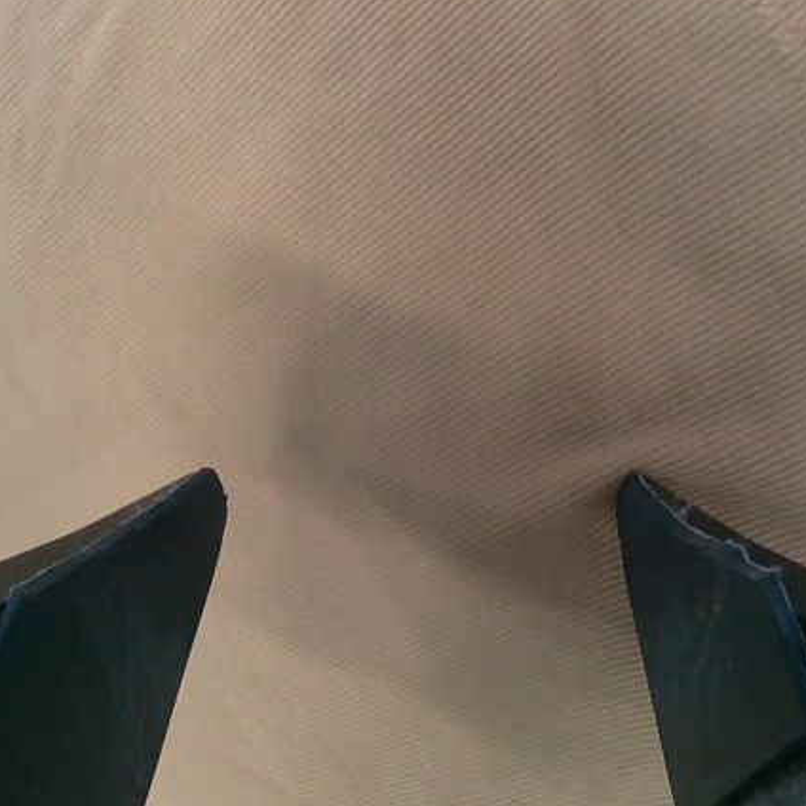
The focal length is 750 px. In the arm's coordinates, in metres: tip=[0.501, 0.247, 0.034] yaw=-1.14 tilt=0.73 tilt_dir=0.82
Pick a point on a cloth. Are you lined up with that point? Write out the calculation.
Cloth: pixel (422, 238)
Where the gripper would land if it went straight down: (443, 473)
Gap right in the image ≈ -0.004 m
Gap up in the image ≈ 0.049 m
Image right, in the arm's axes = (cos(yaw), sin(yaw)) = (cos(-1.14), sin(-1.14)) = (0.418, -0.909)
Image up, in the arm's axes = (-sin(yaw), cos(yaw)) = (0.909, 0.418)
Move = gap right · image right + gap up · image up = -0.004 · (0.418, -0.909) + 0.049 · (0.909, 0.418) = (0.043, 0.024) m
New position = tip + move = (0.501, 0.247) + (0.043, 0.024) = (0.544, 0.271) m
Length of the move = √(0.043² + 0.024²) = 0.049 m
Lined up (within 0.02 m)? 0.049 ≥ 0.02, so no
